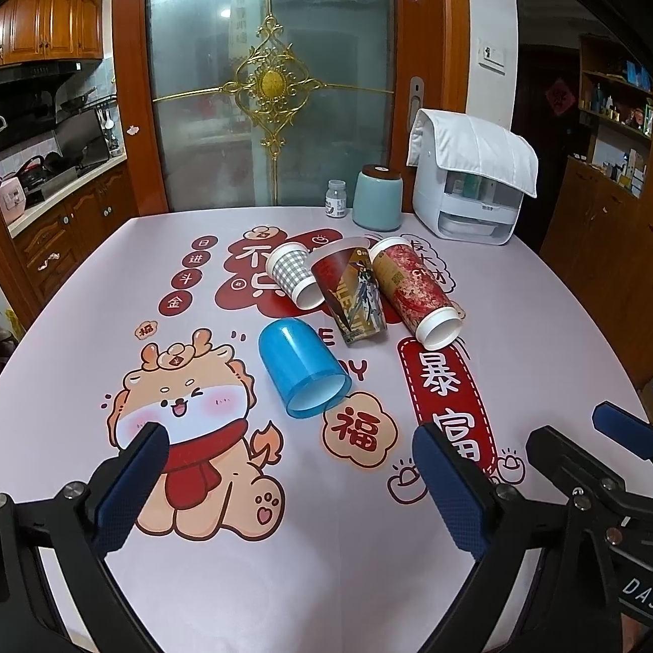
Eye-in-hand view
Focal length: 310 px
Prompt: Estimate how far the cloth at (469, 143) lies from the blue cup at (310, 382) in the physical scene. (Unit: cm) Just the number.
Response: 58.0

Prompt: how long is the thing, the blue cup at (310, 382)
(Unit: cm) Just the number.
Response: 11.2

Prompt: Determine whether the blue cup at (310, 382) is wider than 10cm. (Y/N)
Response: N.

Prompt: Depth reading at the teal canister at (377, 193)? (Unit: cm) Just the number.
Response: 58.1

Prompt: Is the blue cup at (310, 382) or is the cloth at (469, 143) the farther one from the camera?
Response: cloth

